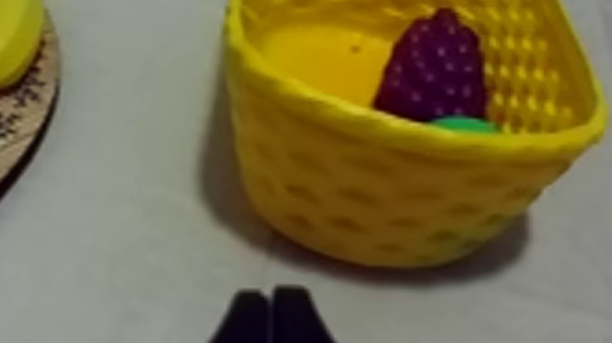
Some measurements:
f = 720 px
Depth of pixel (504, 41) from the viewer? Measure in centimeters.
Somewhere near 42.3 cm.
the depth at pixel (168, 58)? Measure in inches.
Its depth is about 16.7 in.
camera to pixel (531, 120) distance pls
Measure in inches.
About 14.8 in from the camera.
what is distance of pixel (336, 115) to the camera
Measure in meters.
Somewhere near 0.262 m.
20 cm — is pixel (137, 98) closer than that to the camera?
no
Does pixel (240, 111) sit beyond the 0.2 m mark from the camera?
yes
